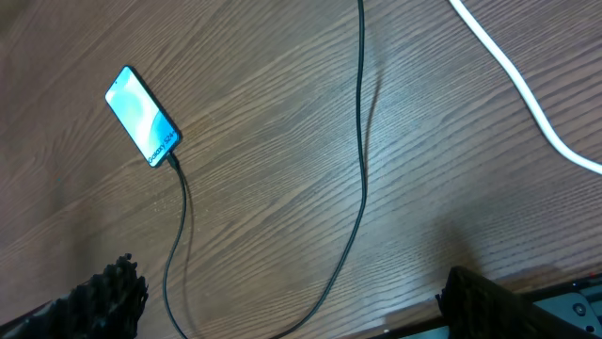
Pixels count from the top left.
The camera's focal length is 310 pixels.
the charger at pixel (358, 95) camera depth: 36.3 cm.
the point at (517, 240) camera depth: 31.3 cm.
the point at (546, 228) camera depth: 30.4 cm.
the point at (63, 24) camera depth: 54.1 cm.
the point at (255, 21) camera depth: 40.6 cm.
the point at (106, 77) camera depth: 50.8 cm.
